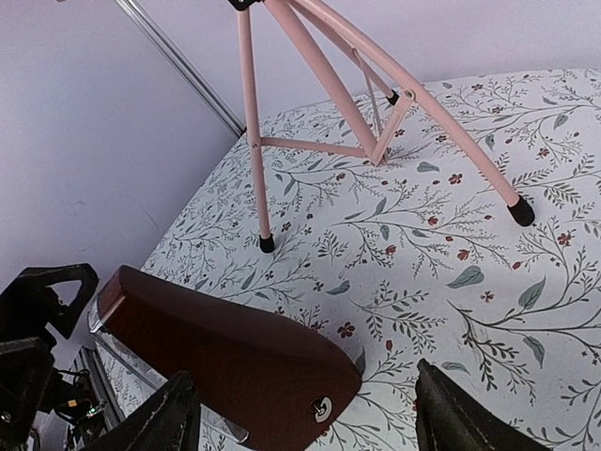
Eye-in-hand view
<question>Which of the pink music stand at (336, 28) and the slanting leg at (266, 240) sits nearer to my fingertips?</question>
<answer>The pink music stand</answer>
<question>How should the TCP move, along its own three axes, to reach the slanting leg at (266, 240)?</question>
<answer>Left by 4.6 cm, down by 11.0 cm and forward by 30.8 cm</answer>
